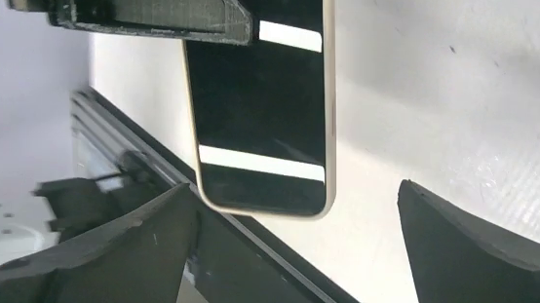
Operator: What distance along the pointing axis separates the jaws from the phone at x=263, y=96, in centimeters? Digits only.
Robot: 5.1
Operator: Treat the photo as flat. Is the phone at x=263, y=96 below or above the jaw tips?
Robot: above
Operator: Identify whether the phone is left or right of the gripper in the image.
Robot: left
